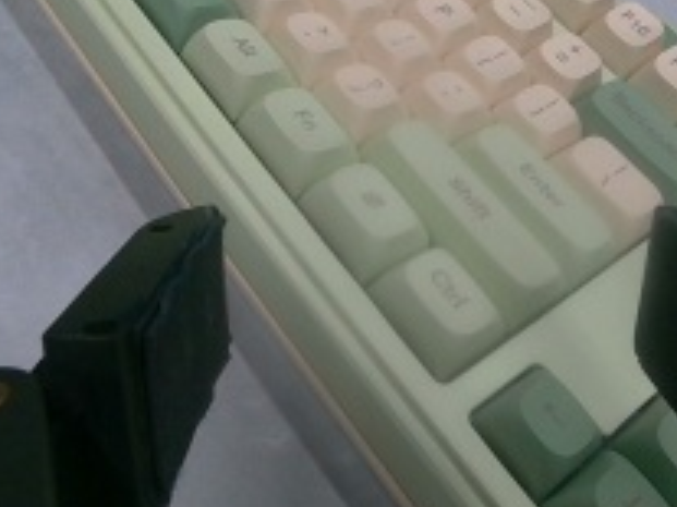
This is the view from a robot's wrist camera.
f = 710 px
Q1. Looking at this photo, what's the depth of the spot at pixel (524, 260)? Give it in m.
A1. 0.140 meters

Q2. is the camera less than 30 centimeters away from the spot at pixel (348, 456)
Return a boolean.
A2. true

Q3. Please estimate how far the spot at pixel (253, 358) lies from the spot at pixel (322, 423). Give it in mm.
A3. 19 millimeters

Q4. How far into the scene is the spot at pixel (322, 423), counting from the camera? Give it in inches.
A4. 5.6 inches

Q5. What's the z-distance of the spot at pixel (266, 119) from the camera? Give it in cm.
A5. 14.8 centimeters

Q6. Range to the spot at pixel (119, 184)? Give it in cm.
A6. 16.3 centimeters

